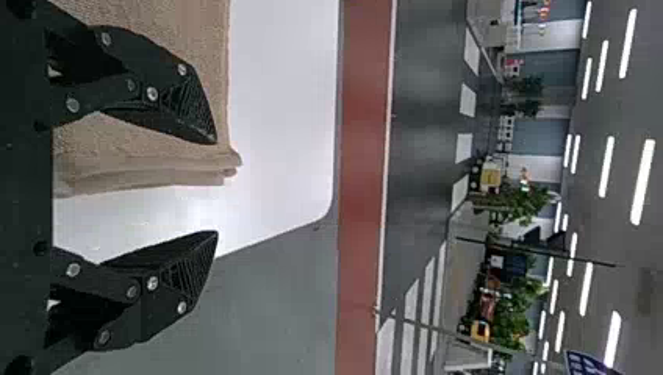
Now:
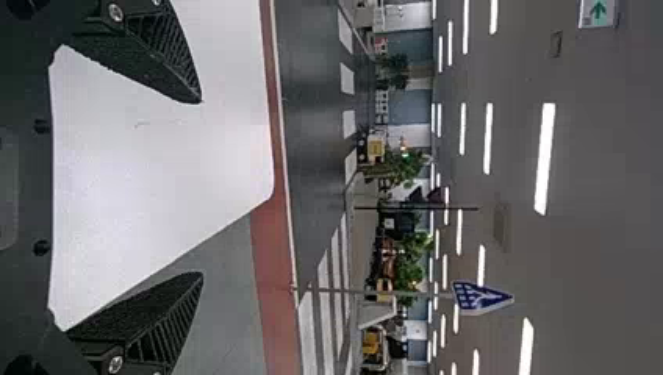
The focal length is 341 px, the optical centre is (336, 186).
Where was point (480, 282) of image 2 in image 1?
[609, 358]
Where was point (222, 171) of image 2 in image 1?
[255, 180]
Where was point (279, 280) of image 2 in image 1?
[361, 299]
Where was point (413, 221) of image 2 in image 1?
[526, 264]
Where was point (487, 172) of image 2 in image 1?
[635, 223]
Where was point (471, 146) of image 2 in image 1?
[616, 188]
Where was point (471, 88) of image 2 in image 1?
[624, 120]
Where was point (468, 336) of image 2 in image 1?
out of view
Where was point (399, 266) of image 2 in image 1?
[501, 311]
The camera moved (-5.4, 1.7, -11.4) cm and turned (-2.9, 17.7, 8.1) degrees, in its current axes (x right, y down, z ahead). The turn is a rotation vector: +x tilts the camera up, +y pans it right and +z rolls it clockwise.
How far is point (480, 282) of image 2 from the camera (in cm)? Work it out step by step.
In image 1: (609, 358)
Lens distortion: small
With the camera's turn undone = (609, 358) rotated by (2.9, -17.7, -8.1) degrees = (479, 284)
Shift in y = 284 - 282 = 2 px, too small to triangulate
Depth ≈ 672.1 cm
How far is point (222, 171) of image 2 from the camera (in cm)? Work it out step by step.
In image 1: (255, 180)
Lens distortion: small
With the camera's turn undone = (255, 180) rotated by (2.9, -17.7, -8.1) degrees = (129, 182)
Shift in x = 129 - 222 = -93 px
Pixels from centre = 129 - 336 = -207 px
Depth = (focal length * move right - pixels from centre * move ahead) / shift = (341 * (-5.4) - (-207) * (-11.4)) / (-93) = (-1841.4 - 2359.8) / (-93) = -4201.2 / (-93) = 45.2 cm
